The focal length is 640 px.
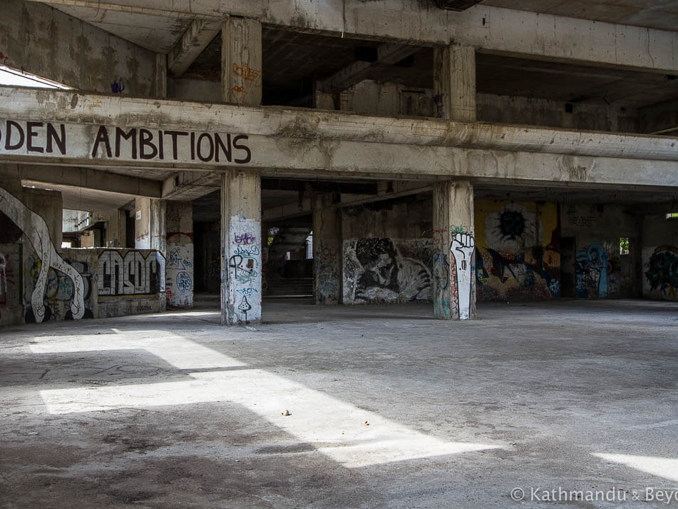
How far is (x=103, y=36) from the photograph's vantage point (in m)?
16.7

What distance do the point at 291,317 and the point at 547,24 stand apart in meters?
10.3

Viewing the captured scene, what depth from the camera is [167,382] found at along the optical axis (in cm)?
765

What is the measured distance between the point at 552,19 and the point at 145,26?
10525 millimetres

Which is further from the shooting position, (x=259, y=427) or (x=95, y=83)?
(x=95, y=83)

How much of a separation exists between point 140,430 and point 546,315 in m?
15.1

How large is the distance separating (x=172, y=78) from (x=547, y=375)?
1457 centimetres

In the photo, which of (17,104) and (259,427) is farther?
(17,104)

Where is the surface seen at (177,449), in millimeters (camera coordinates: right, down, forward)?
(-1215, 1461, 4761)

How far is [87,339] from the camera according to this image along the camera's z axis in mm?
12237

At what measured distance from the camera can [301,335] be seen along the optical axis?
13053mm

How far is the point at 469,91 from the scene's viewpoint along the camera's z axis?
16.5 meters

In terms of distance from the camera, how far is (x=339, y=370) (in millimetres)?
8518

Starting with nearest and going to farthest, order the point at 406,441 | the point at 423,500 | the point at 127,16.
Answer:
the point at 423,500 → the point at 406,441 → the point at 127,16

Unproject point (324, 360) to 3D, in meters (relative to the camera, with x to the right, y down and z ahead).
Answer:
(-0.22, 1.57, 9.43)

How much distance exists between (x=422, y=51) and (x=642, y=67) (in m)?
6.04

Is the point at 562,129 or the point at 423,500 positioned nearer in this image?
the point at 423,500

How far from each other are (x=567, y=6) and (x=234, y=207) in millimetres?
9897

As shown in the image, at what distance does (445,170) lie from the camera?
642 inches

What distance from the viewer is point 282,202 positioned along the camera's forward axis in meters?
26.7

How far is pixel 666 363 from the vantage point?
9153mm

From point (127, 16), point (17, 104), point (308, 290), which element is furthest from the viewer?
point (308, 290)

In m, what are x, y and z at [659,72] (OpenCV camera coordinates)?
(9.01, -5.11, 18.19)
